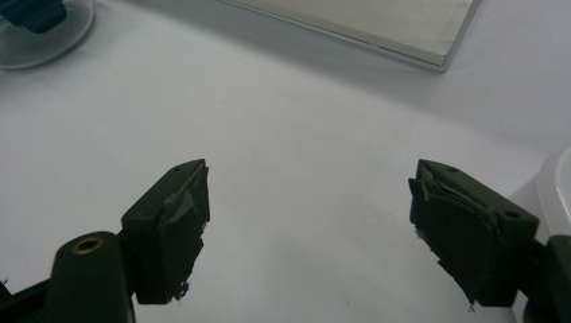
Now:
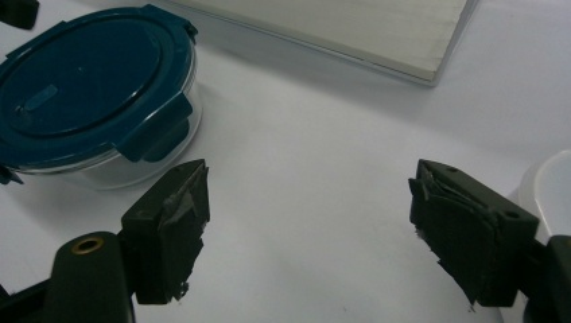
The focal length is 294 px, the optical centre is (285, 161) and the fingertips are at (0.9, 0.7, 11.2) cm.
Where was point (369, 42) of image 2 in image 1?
[377, 25]
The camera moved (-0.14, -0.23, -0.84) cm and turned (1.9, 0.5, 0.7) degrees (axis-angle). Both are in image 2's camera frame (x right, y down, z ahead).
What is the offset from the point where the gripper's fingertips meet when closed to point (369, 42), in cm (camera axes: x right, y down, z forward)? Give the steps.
Same point in image 1: (377, 25)
Lens distortion: small
Corrected for the turn = (377, 25) rotated by (-1.9, -0.5, -0.7) degrees = (371, 36)
Disparity in y = 36 − 42 = -6 px, too small to triangulate
Depth ≈ 25.7 cm
Right of the camera ≈ 7.5 cm
Down from the camera ≈ -10.5 cm
From the fingertips = (right, down, depth) − fingertips = (7.5, -10.5, 25.7) − (0.9, 0.7, 11.2) = (6.6, -11.2, 14.5) cm
Between the fingers? no
